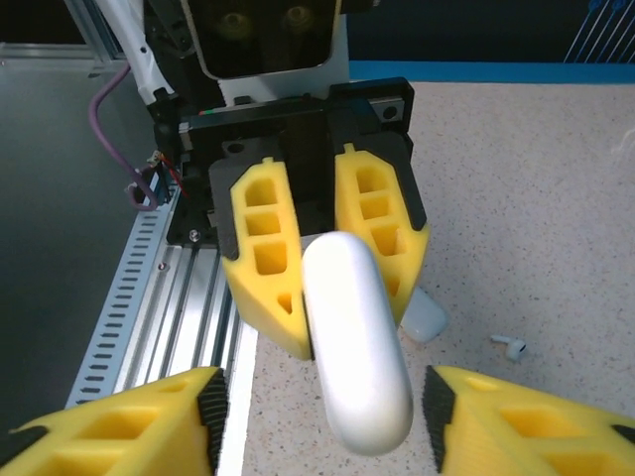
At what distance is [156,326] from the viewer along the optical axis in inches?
15.88

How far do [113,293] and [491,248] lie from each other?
43.3 centimetres

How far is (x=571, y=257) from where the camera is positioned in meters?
0.446

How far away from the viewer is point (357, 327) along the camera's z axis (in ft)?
0.317

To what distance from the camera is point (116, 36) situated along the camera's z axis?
1.127 ft

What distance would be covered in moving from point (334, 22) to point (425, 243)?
72 millimetres

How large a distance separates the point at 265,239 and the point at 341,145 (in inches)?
1.76

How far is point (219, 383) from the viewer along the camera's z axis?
0.287 feet

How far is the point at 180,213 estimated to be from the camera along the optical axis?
1.557 ft

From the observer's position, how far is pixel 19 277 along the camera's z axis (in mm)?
441

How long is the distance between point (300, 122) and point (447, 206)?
15.05 inches

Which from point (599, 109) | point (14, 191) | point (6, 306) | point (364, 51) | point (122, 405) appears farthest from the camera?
point (364, 51)

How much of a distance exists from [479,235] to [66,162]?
22.31 inches

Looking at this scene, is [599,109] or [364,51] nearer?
[599,109]

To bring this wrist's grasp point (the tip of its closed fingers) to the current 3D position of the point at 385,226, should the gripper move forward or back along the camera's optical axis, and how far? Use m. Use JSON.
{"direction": "forward", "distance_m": 0.035}

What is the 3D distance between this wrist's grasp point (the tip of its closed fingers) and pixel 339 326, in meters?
0.015

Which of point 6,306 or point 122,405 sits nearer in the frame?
point 122,405

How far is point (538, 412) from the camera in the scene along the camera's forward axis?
69 millimetres

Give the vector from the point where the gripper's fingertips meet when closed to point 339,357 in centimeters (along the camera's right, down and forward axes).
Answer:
(0.4, -0.6, 0.3)

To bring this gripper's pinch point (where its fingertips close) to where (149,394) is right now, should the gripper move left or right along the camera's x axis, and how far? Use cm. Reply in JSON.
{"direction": "left", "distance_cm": 3.4}

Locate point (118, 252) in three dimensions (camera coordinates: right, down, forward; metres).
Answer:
(-0.238, 0.012, 0.458)

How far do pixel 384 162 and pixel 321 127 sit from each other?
0.104 feet

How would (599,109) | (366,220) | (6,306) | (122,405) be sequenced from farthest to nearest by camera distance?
1. (599,109)
2. (6,306)
3. (366,220)
4. (122,405)

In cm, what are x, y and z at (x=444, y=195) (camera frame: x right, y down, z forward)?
(16.3, -6.0, 50.2)

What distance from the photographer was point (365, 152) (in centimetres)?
13.8

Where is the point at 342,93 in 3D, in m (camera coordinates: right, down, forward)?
(0.010, -0.061, 0.160)

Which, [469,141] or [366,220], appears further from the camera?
[469,141]
